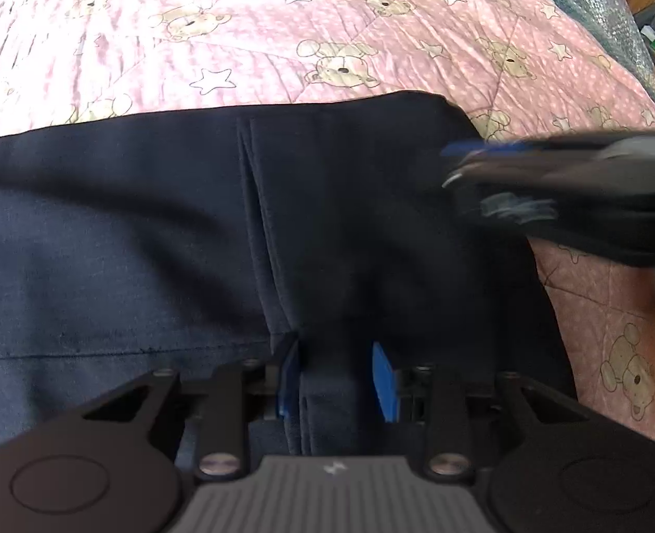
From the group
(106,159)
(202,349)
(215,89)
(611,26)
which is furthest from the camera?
(611,26)

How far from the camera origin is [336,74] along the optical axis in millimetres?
240

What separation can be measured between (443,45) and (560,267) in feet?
0.653

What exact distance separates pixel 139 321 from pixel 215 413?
0.325 feet

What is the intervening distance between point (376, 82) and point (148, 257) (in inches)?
7.17

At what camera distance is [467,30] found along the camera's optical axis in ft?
0.948

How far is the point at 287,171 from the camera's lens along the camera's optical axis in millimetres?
198

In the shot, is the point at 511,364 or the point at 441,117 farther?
the point at 441,117

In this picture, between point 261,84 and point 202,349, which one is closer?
point 202,349

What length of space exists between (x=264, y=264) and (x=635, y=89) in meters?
0.423

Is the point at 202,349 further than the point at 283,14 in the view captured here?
No

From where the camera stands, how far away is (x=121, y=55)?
0.215m

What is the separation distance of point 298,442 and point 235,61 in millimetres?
229

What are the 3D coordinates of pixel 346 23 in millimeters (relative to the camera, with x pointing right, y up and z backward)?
(14, 190, -265)

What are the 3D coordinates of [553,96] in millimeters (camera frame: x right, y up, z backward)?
(194, 146, -272)

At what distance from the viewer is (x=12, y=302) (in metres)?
0.147

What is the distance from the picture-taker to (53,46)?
0.200 m

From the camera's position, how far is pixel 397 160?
214 millimetres

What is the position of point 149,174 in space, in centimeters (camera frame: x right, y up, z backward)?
(-9.4, 4.8, -18.7)

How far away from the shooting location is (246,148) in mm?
200

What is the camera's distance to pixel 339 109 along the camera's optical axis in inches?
8.69

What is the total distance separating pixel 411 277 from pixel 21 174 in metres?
0.228

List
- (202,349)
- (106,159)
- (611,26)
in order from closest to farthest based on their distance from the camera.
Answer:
(202,349) → (106,159) → (611,26)
